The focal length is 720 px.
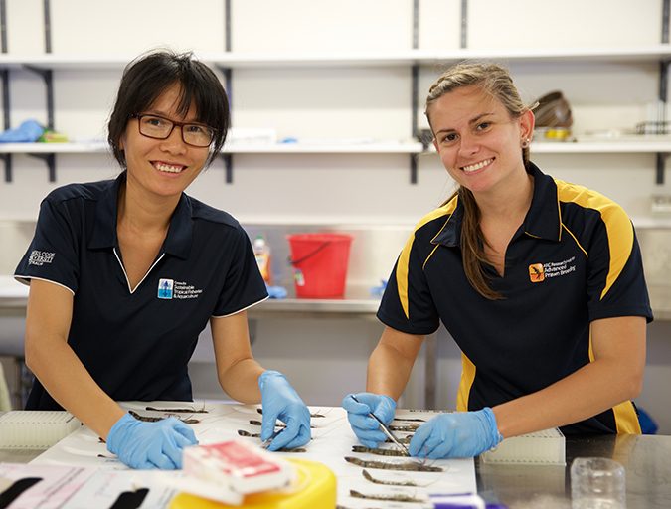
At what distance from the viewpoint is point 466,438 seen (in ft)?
3.98

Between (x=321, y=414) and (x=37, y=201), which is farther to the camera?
(x=37, y=201)

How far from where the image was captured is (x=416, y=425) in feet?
4.55

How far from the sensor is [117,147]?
1.57 m

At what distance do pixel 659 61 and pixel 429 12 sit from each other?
105cm

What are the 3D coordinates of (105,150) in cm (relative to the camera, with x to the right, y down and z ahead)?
(-106, -48, 330)

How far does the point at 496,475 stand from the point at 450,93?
76 cm

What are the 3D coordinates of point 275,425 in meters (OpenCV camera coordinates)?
(-0.11, 0.32, 1.36)

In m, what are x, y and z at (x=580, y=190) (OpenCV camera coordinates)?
(0.53, -0.14, 1.56)

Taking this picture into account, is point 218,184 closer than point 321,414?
No

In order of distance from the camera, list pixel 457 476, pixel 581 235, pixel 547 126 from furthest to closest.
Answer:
pixel 547 126 → pixel 581 235 → pixel 457 476

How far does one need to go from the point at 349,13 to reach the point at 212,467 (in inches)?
115

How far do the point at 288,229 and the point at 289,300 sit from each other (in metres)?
0.62

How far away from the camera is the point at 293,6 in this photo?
134 inches

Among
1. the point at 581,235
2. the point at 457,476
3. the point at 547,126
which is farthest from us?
the point at 547,126

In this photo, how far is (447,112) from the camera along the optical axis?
1490 millimetres

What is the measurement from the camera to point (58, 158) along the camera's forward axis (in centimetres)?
356

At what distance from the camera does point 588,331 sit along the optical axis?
5.04 ft

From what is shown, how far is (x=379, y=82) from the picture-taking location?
3.39 metres

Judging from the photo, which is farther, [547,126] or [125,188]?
[547,126]

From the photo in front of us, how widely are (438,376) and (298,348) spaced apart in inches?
27.5

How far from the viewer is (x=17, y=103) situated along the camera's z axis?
3564 mm

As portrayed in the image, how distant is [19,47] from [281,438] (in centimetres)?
303
